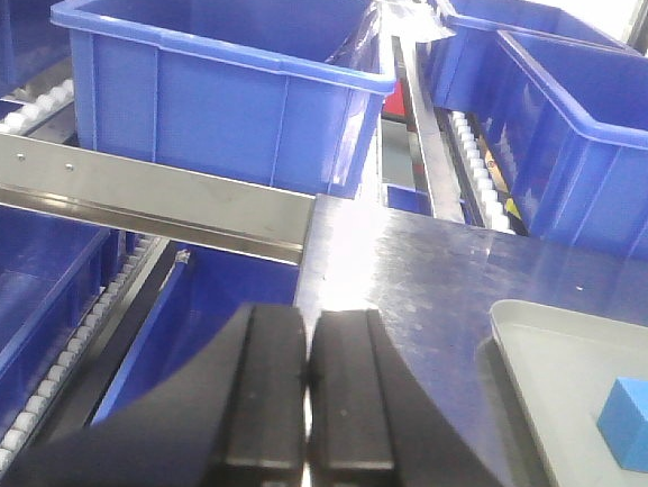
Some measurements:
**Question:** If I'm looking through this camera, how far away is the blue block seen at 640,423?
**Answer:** About 0.303 m.

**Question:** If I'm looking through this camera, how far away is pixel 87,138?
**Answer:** About 0.605 m.

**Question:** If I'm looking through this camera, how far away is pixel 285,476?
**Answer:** About 0.075 m.

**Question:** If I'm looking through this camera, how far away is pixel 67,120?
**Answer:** About 0.656 m.

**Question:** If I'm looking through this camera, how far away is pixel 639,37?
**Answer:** About 1.186 m.

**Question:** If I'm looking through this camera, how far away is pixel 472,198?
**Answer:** About 0.750 m.

